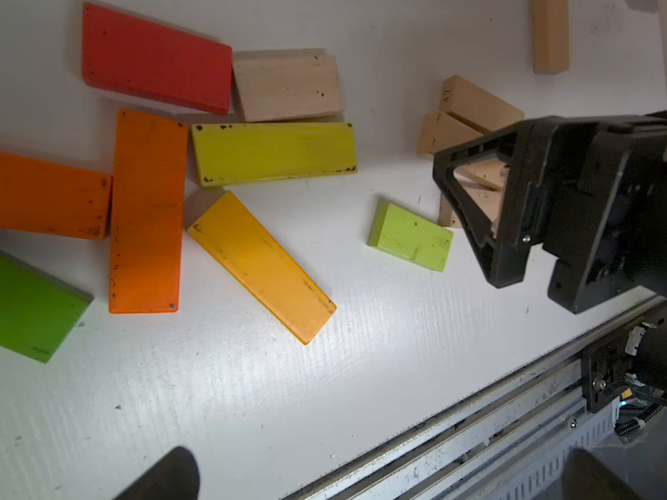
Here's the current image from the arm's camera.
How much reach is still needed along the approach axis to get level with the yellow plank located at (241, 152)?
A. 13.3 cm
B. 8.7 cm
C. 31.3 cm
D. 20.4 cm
A
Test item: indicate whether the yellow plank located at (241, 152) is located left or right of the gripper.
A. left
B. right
A
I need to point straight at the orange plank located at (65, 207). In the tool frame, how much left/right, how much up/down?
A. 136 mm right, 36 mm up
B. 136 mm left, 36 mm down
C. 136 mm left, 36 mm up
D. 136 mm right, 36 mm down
C
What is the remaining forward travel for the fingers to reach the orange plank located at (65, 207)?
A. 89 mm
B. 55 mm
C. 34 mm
A
